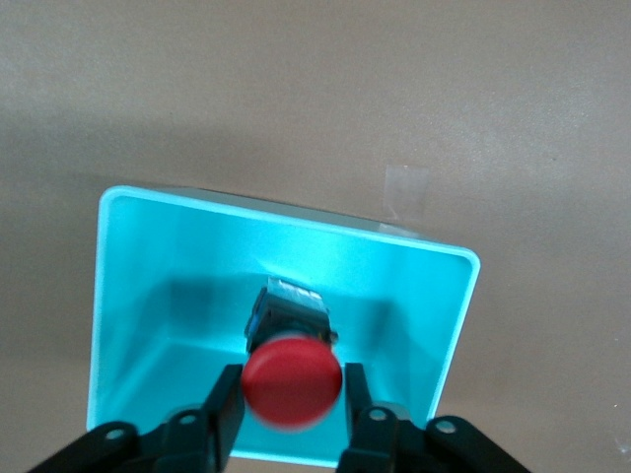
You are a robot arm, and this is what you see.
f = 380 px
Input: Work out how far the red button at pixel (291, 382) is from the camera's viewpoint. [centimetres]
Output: 13.7 centimetres
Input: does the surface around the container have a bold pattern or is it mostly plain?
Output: it's mostly plain, with just a few faint marks and a slight sheen.
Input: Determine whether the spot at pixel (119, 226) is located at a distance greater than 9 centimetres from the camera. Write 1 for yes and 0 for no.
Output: 1
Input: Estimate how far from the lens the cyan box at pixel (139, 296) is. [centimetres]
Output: 17.0 centimetres
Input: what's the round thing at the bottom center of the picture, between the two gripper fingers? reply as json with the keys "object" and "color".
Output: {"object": "push button", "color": "red"}
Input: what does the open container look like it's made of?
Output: it looks like it's made of smooth plastic.
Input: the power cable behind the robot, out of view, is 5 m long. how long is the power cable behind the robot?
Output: 5 m
